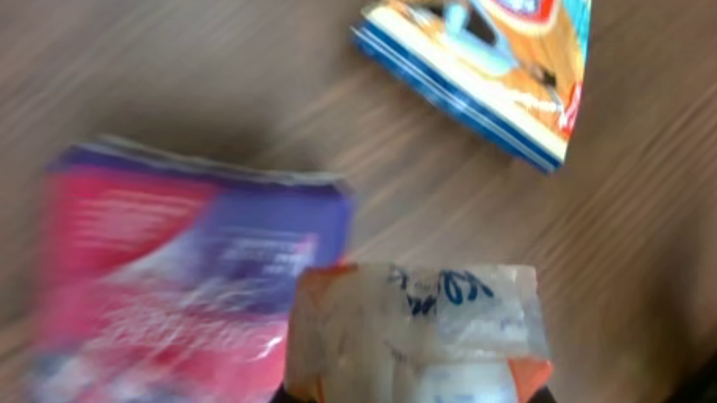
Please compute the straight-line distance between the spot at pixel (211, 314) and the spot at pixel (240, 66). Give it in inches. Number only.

5.1

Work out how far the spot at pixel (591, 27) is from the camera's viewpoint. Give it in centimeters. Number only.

33.4

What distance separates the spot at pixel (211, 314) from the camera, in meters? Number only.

0.239

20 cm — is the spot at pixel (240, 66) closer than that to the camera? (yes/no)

No.

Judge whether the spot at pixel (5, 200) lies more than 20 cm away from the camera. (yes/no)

Yes.

